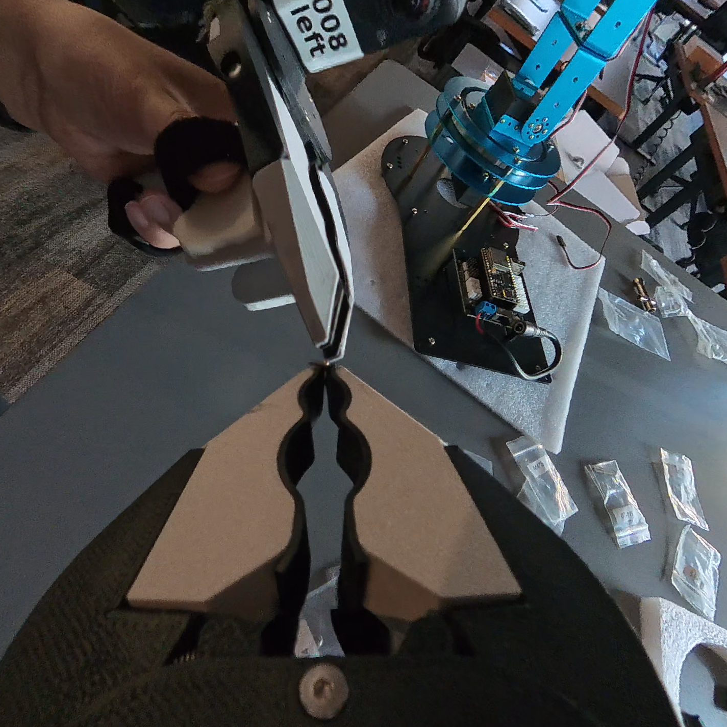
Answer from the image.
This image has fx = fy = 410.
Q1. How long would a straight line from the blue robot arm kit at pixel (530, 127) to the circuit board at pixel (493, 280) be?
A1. Looks like 130 millimetres.

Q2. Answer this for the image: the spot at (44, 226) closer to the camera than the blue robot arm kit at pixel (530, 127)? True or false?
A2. False.

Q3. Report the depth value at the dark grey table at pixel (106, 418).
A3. About 197 millimetres.

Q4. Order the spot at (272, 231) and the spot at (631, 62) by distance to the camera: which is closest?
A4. the spot at (272, 231)

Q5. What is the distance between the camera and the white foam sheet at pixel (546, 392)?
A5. I'd estimate 355 millimetres.

